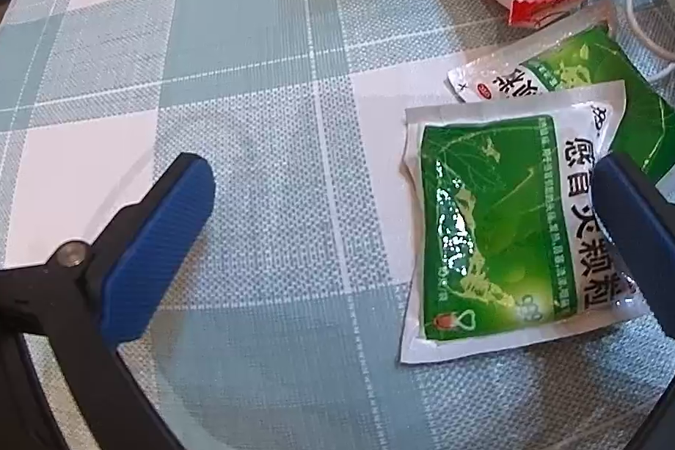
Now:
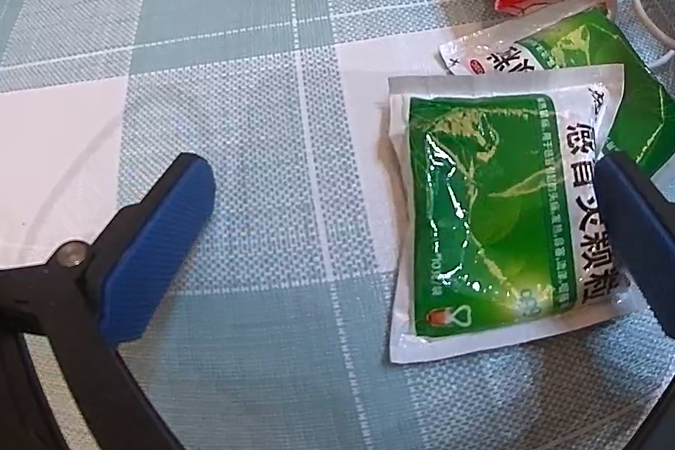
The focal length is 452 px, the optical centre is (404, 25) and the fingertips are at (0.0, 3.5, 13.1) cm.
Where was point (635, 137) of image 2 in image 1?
[637, 149]
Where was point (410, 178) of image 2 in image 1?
[422, 198]
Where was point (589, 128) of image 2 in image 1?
[587, 142]
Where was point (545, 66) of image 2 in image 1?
[548, 86]
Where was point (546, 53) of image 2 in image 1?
[548, 74]
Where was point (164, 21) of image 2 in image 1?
[189, 57]
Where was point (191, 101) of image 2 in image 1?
[217, 131]
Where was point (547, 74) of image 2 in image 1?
[551, 96]
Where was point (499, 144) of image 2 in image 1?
[501, 159]
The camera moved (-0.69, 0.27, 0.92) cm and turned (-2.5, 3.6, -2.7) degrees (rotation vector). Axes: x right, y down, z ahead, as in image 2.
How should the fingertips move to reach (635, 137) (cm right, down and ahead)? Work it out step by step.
In image 1: (637, 149)
Lens distortion: large, but it mostly cancels out here
Without the rotation = (637, 149) rotated by (2.5, -3.6, 2.7) degrees = (594, 134)
Disparity in x = 594 - 635 = -41 px
Pixels from centre = 594 - 404 = 190 px
Depth = (focal length * move right - pixels from centre * move ahead) / disparity = (452 * (-0.69) - 190 * 0.92) / (-41) = (-311.88 - 174.8) / (-41) = -486.68 / (-41) = 11.9 cm
Right of the camera: about 6.9 cm
Down from the camera: about 3.4 cm
Offset = (right, down, depth) - fingertips = (6.9, 3.4, 11.9) - (0.0, 3.5, 13.1) = (6.9, -0.1, -1.2) cm
Between the fingers? no
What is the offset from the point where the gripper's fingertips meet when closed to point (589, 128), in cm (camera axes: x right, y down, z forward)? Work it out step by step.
In image 1: (587, 142)
Lens distortion: large, but it mostly cancels out here
Without the rotation = (587, 142) rotated by (2.5, -3.6, 2.7) degrees = (548, 126)
Disparity in x = 548 - 589 = -41 px
Pixels from centre = 548 - 404 = 144 px
Depth = (focal length * move right - pixels from centre * move ahead) / disparity = (452 * (-0.69) - 144 * 0.92) / (-41) = (-311.88 - 132.48) / (-41) = -444.36 / (-41) = 10.8 cm
Right of the camera: about 4.8 cm
Down from the camera: about 2.7 cm
Offset = (right, down, depth) - fingertips = (4.8, 2.7, 10.8) - (0.0, 3.5, 13.1) = (4.8, -0.8, -2.3) cm
Between the fingers? maybe
